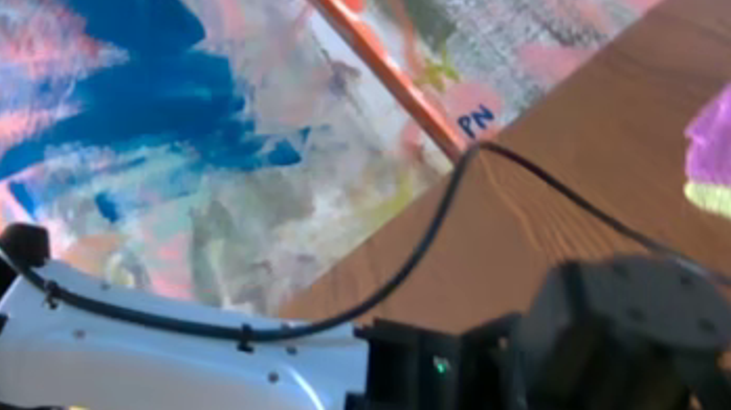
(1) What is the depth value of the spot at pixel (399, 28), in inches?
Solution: 45.1 in, roughly.
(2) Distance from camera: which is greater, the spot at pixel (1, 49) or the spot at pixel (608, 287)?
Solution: The spot at pixel (1, 49) is the more distant one.
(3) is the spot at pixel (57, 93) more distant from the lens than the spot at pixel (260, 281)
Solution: nope
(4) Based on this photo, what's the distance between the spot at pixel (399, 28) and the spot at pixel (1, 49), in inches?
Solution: Roughly 26.0 in in a straight line.
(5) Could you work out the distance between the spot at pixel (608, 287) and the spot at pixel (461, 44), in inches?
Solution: Looks like 36.4 in.
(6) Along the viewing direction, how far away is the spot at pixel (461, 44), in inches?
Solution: The depth is 45.9 in.
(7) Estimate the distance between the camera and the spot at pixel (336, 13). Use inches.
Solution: Estimated at 44.3 in.
